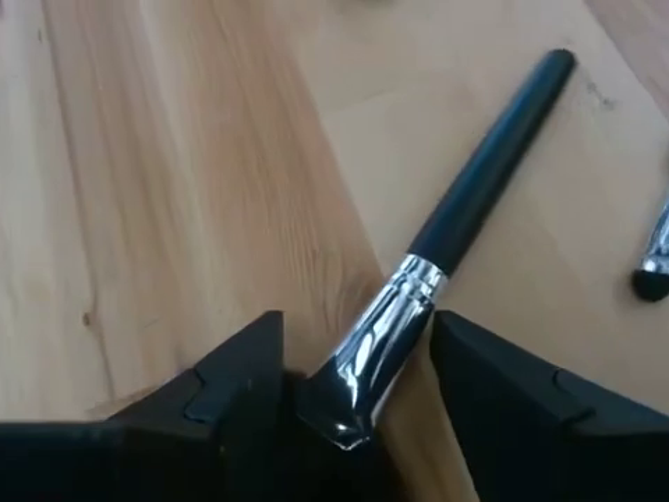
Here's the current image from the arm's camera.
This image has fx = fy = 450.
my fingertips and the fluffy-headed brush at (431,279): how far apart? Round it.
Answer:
approx 0.02m
